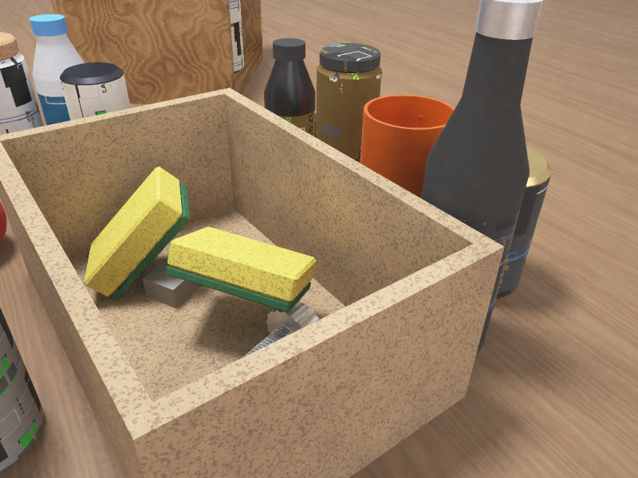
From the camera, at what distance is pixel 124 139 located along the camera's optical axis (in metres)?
0.432

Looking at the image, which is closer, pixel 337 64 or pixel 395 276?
pixel 395 276

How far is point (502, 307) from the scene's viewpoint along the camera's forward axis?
423 mm

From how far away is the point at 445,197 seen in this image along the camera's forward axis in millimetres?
311

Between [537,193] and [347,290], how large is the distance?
15.2 cm

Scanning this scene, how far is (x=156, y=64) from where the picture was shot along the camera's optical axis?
0.738m

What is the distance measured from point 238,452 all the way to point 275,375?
0.131 ft

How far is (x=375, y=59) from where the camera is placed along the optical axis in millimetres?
571

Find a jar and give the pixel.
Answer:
(345,94)

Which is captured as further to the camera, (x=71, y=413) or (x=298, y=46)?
(x=298, y=46)

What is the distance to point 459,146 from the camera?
0.298 meters

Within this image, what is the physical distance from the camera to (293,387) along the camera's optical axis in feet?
0.741

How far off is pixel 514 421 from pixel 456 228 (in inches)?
5.29

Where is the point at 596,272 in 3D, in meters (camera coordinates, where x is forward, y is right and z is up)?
(0.462, 0.239, -0.029)

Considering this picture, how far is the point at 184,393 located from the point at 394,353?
10.9 centimetres

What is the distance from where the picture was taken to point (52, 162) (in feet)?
1.335

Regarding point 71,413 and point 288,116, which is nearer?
point 71,413

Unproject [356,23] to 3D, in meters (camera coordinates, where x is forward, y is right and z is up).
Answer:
(1.208, 0.084, 0.486)
